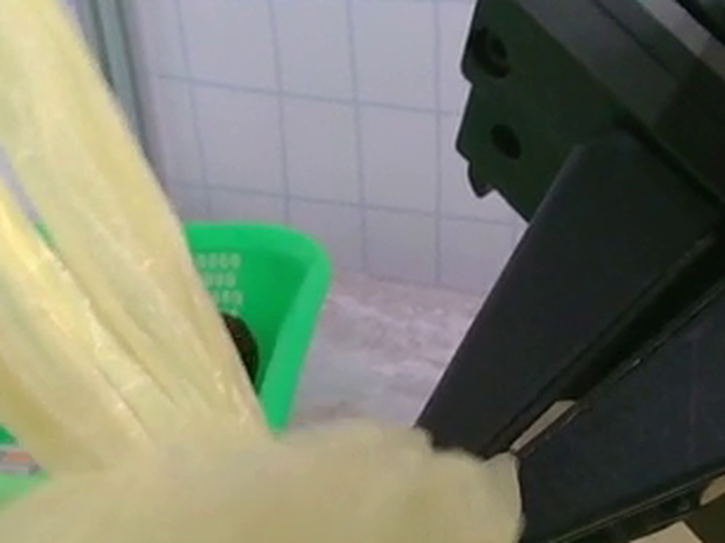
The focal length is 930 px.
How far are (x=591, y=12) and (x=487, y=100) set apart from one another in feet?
0.071

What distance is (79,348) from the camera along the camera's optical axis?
0.343 feet

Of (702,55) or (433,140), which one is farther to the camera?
(433,140)

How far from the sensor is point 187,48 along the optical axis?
0.829 m

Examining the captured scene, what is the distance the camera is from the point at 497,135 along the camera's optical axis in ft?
0.471

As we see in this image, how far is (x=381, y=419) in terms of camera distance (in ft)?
1.862

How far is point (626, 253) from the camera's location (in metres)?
0.111

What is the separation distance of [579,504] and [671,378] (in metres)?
0.018

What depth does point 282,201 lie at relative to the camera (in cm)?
85.2

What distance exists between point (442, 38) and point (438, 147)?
0.280ft

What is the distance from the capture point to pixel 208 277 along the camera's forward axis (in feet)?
1.962

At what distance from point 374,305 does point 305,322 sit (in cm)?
20.9

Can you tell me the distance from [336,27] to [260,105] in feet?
0.343

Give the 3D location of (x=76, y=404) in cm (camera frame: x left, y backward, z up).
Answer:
(3.2, -10.3, -1.5)

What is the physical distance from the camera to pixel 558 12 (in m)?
0.122

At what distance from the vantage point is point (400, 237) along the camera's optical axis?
2.659 feet

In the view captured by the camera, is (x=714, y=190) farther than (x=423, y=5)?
No

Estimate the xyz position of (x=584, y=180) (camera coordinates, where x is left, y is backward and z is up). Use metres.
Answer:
(-0.027, -0.114, 0.011)

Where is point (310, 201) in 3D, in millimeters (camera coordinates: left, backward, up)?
(45, -837, 60)

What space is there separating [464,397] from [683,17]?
5.9cm
